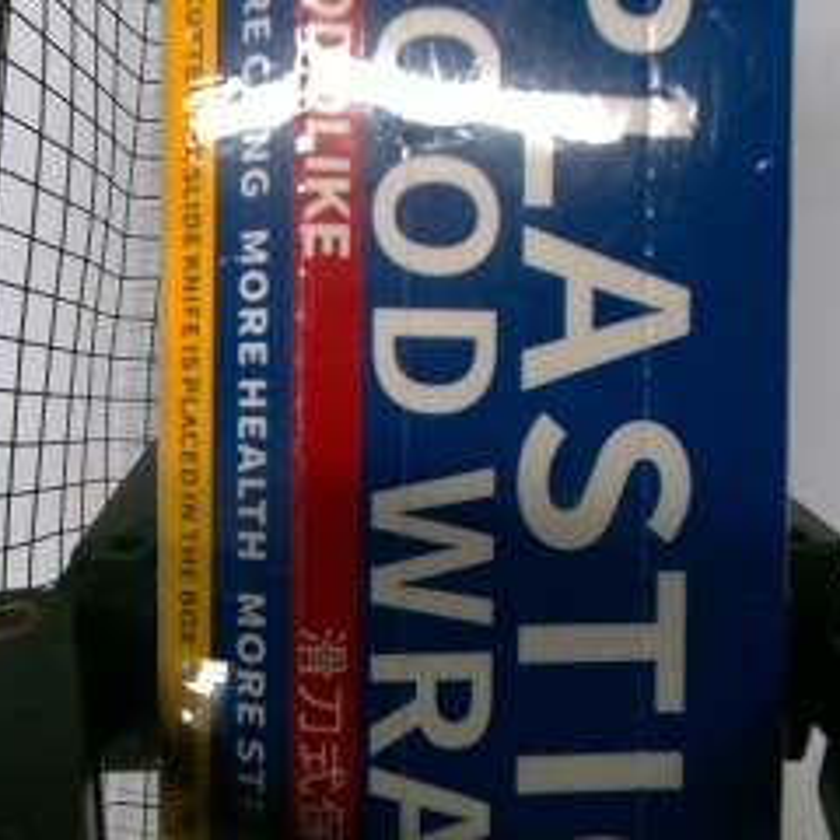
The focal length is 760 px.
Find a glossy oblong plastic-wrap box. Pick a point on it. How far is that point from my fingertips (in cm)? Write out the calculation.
Where the fingertips would meet: pixel (422, 464), depth ≈ 11.2 cm
Glossy oblong plastic-wrap box: pixel (474, 481), depth ≈ 6.5 cm
Forward = object depth - fingertip depth = 6.5 - 11.2 = -4.7 cm
Right of the fingertips ≈ 0.1 cm
Down from the fingertips ≈ -0.1 cm
Distance = sqrt(forward^2 + right^2 + down^2) = sqrt((-4.7)^2 + 0.1^2 + (-0.1)^2) = 4.7 cm
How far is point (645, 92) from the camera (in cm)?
6.2
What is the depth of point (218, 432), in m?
0.066
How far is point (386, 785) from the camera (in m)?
0.066
